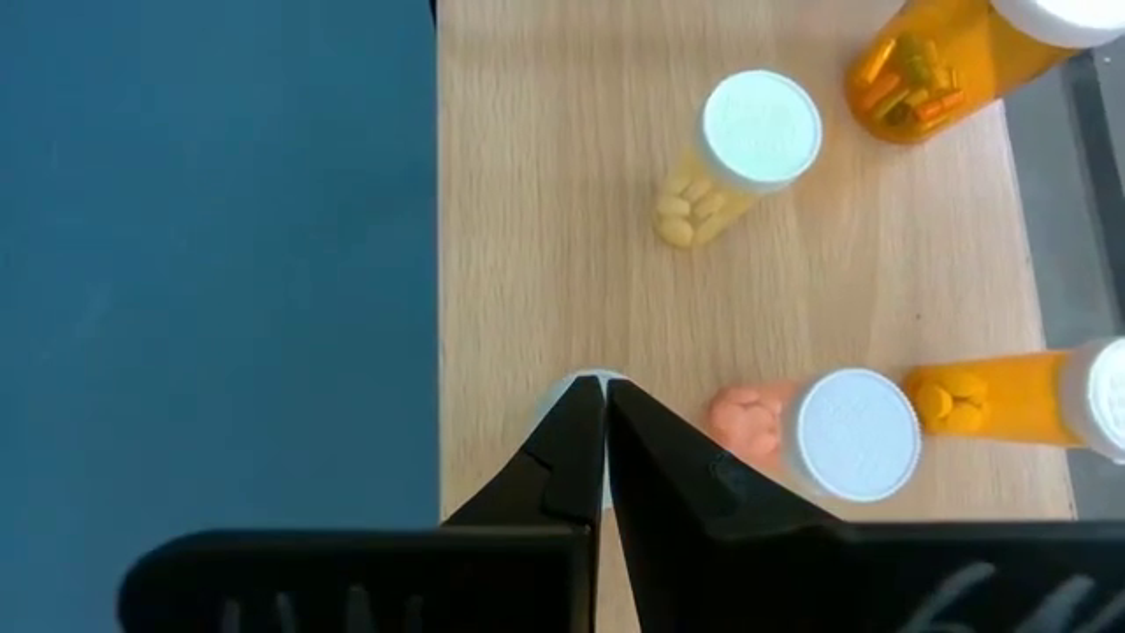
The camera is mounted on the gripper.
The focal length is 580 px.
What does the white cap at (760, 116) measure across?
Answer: 2.6 centimeters
